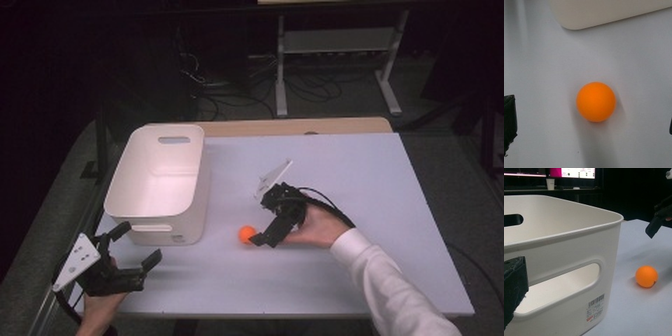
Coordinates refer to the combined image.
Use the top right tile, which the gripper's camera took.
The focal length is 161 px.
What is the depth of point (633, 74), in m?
0.192
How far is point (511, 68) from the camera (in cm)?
21.1
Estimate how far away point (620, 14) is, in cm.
20.2
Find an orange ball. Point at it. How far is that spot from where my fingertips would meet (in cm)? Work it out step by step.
Where the fingertips would meet: pixel (589, 101), depth: about 11.2 cm
Orange ball: pixel (596, 101), depth: about 14.4 cm
Ahead = object depth - fingertip depth = 14.4 - 11.2 = 3.2 cm
Right of the fingertips: about 0.9 cm
Down from the fingertips: about 0.3 cm
Distance = sqrt(ahead^2 + right^2 + down^2) = sqrt(3.2^2 + 0.9^2 + 0.3^2) = 3.3 cm
